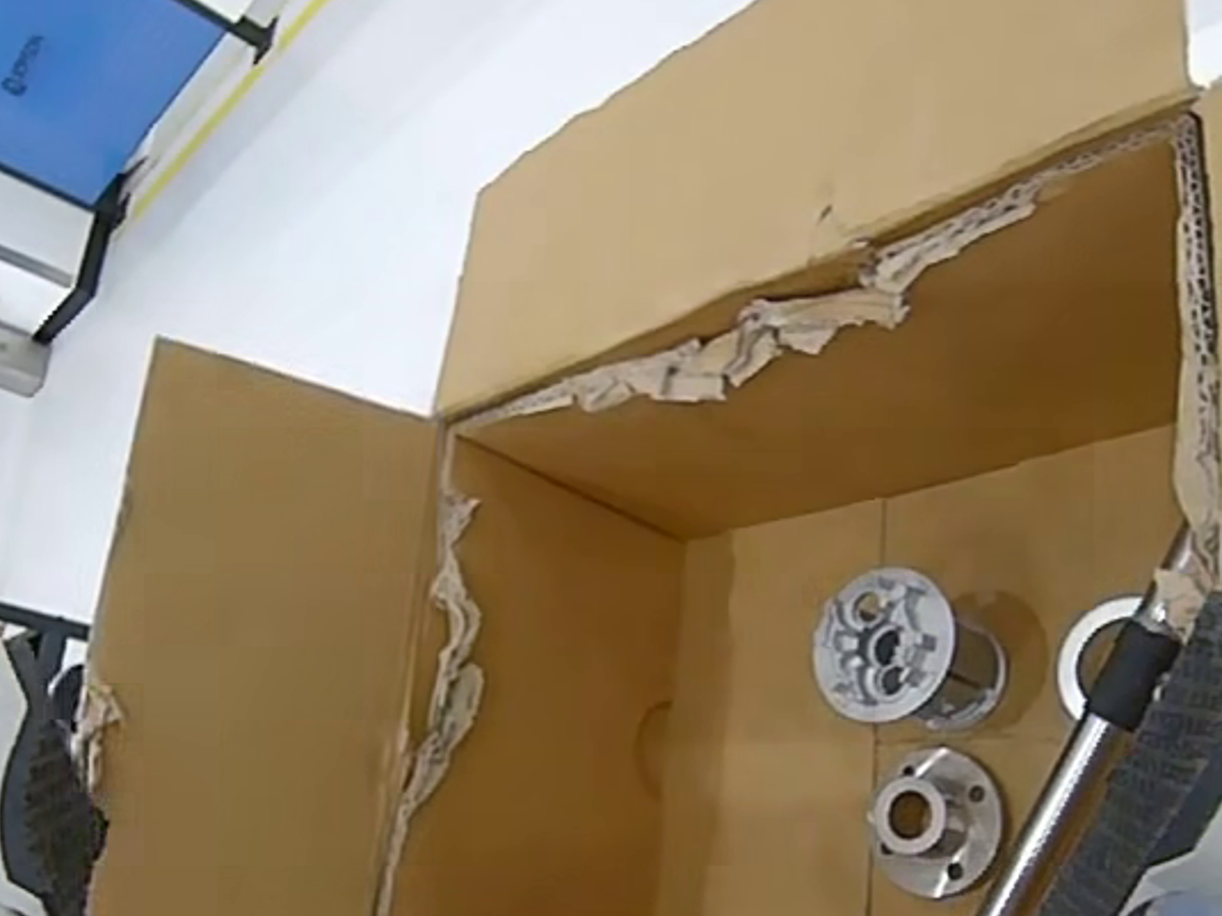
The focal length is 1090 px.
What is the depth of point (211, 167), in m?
3.759
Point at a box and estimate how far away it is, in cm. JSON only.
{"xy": [547, 681], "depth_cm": 48.5}
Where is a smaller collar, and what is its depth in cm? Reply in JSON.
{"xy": [937, 818], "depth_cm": 40.2}
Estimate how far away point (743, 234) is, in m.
0.358
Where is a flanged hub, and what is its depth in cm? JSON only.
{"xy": [894, 645], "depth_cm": 39.8}
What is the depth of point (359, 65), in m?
3.004
